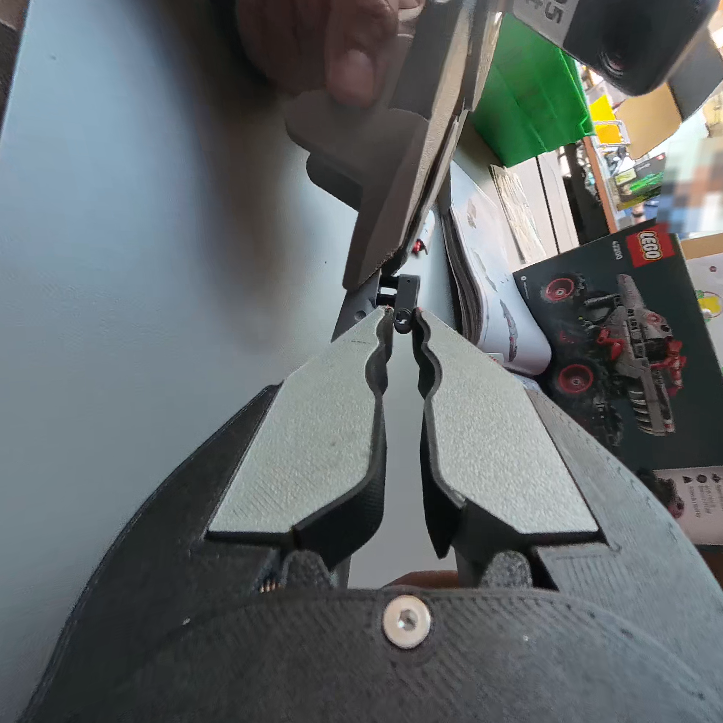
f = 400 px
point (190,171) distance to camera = 6.2 inches
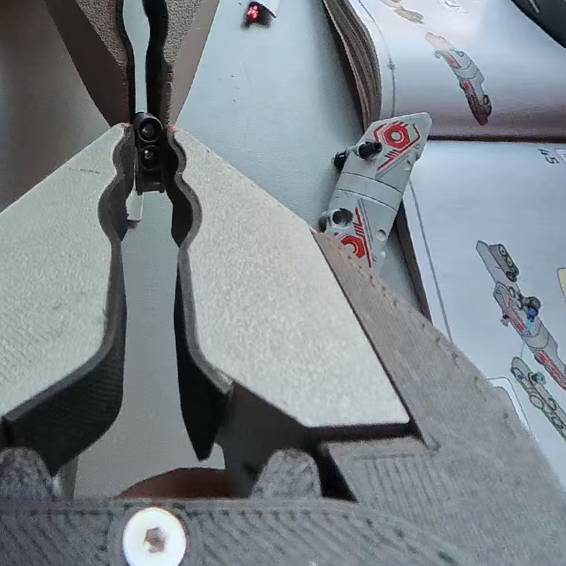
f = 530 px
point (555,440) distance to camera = 9.6 inches
